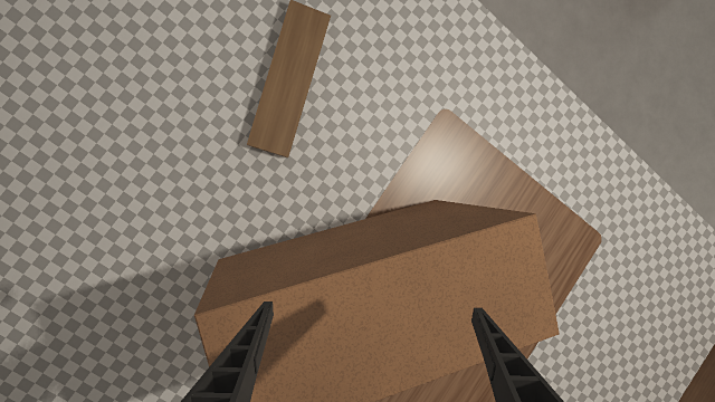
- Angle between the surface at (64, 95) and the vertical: 90°
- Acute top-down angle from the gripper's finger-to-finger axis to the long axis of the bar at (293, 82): 75°
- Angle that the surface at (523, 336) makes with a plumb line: 90°
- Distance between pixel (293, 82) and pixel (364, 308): 196 millimetres
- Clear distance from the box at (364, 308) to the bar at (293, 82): 65 millimetres
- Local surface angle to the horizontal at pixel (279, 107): 0°
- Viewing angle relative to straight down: 13°
